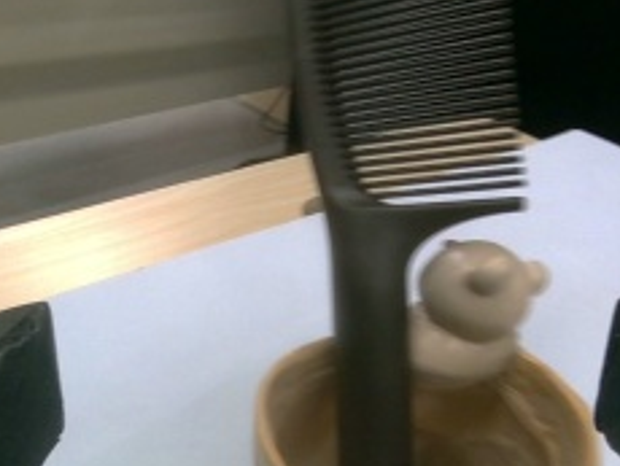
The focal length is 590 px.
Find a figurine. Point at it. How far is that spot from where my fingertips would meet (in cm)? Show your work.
Where the fingertips would meet: at (319, 327), depth ≈ 11.4 cm
Figurine: at (481, 284), depth ≈ 13.1 cm
Forward = object depth - fingertip depth = 13.1 - 11.4 = 1.7 cm
Right of the fingertips ≈ 3.8 cm
Down from the fingertips ≈ -0.8 cm
Distance = √(forward² + right² + down²) = √(1.7² + 3.8² + (-0.8)²) = 4.2 cm
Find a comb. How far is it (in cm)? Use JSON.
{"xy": [403, 28], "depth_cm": 13.2}
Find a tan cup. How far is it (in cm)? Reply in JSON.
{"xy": [505, 432], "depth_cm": 15.4}
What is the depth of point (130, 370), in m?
0.235
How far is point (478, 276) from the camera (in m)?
0.132
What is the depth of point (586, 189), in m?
0.396
